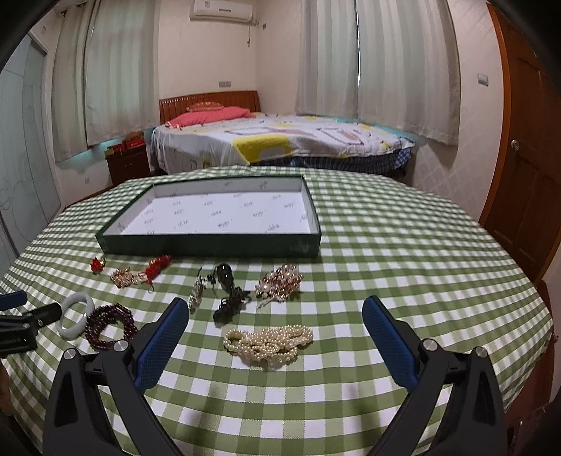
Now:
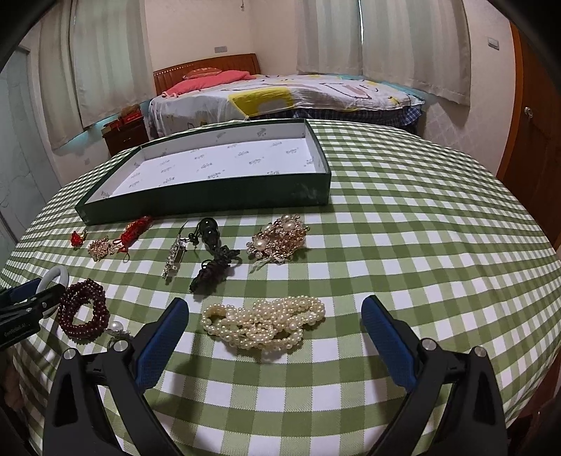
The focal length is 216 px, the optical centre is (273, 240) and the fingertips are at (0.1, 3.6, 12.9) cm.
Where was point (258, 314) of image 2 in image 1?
[267, 336]
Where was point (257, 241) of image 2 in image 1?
[263, 284]
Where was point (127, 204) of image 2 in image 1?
[148, 242]
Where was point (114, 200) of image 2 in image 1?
[137, 237]
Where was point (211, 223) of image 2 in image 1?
[227, 269]
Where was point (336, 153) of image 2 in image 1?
[326, 208]
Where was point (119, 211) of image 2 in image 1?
[139, 246]
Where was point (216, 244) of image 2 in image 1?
[231, 285]
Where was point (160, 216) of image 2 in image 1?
[179, 256]
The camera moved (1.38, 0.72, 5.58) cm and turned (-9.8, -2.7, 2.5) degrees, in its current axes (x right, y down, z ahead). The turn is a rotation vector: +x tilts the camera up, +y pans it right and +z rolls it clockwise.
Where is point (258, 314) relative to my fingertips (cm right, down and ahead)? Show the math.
Match in image 1: (267, 336)
Lens distortion: too large to triangulate
Depth ≈ 11.5 cm
Right of the camera ≈ -0.9 cm
Down from the camera ≈ 4.1 cm
From the fingertips = (right, down, depth) - fingertips = (-0.9, 4.1, 11.5) - (0.1, 3.6, 12.9) = (-1.0, 0.5, -1.4) cm
Is that point where the fingertips would close? yes
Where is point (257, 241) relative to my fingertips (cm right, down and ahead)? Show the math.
Match in image 1: (263, 284)
Lens distortion: small
Corrected for the turn = (263, 284) rotated by (9.8, 2.7, -2.5) degrees = (274, 247)
Shift in x = 274 - 257 = 17 px
Pixels from centre = 274 - 273 = 1 px
Depth = (focal length · move right - pixels from centre · move ahead) / shift = (216 · 1.38 - 1 · 5.58) / 17 = (298.08 - 5.58) / 17 = 292.5 / 17 = 17.2 cm
Right of the camera = (x - centre x) · depth / focal length = (257 - 273) · 17.2 / 216 = -1.3 cm
Down from the camera = (y - centre y) · depth / focal length = (241 - 240) · 17.2 / 216 = 0.1 cm
From the fingertips = (right, down, depth) - fingertips = (-1.3, 0.1, 17.2) - (0.1, 3.6, 12.9) = (-1.4, -3.5, 4.3) cm
Is that point where the fingertips would close? no
